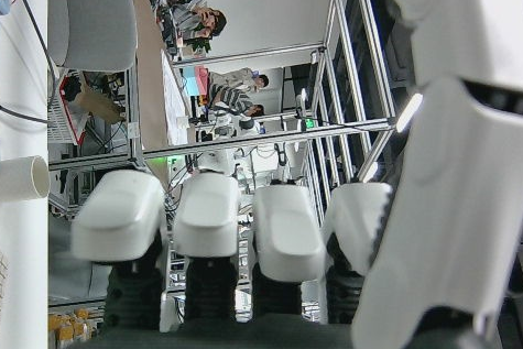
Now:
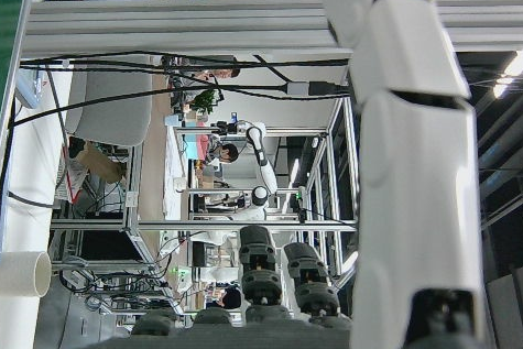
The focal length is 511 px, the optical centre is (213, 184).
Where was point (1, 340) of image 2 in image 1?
[14, 245]
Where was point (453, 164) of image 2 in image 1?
moved
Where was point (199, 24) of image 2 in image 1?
out of view
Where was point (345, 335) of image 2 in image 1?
on the gripper
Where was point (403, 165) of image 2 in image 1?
moved
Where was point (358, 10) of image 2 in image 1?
moved
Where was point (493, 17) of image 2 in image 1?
out of view
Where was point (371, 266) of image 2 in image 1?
on the gripper
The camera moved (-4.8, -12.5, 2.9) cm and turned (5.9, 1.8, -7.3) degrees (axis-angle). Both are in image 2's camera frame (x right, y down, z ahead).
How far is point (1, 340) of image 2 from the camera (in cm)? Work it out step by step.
In image 1: (14, 245)
Lens distortion: small
Without the rotation = (14, 245) rotated by (-5.9, -1.8, 7.3) degrees = (-18, 272)
Disparity in y = 272 - 340 = -68 px
Pixels from centre = 272 - 184 = 88 px
Depth = (focal length * move down - pixels from centre * move ahead) / disparity = (511 * (-12.5) - 88 * 2.9) / (-68) = (-6387.5 - 255.2) / (-68) = -6642.7 / (-68) = 97.7 cm
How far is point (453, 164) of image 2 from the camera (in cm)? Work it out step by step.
In image 1: it moved, so can't triangulate
Estimated depth ~ 9.6 cm
